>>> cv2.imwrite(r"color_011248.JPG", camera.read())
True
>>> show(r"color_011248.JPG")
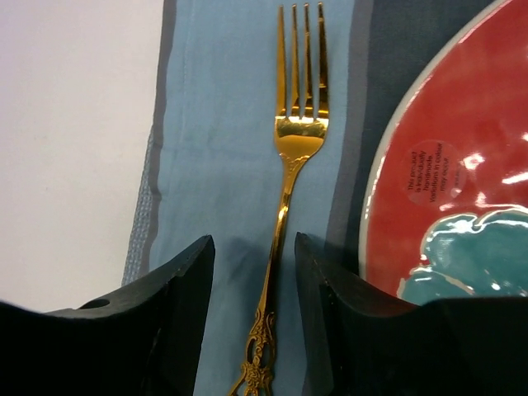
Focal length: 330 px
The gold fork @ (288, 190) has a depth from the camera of 5.8 in.
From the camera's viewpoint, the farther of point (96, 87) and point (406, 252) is point (96, 87).
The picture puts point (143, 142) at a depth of 7.6 in.
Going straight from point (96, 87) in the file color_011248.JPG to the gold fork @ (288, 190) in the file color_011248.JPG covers 6.0 in.
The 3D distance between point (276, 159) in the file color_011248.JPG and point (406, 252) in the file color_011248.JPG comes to 2.7 in.
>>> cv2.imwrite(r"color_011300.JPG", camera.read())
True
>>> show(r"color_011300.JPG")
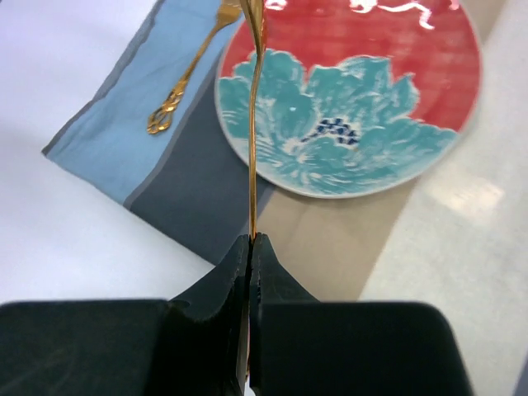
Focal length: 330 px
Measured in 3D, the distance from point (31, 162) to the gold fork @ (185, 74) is 8.3 in.
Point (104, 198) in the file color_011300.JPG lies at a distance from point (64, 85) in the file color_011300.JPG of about 6.2 in.
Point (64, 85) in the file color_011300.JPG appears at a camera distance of 14.9 in.
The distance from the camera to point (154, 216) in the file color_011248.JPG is 7.1 in.
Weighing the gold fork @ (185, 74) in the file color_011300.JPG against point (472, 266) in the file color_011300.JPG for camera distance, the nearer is point (472, 266) in the file color_011300.JPG.
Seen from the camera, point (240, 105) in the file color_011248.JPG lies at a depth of 6.4 in.
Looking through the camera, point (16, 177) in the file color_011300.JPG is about 14.7 in away.
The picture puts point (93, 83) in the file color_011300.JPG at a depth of 14.5 in.
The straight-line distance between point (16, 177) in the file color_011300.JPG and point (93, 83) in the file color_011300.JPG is 5.5 in.
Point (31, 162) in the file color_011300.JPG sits 14.6 in from the camera.
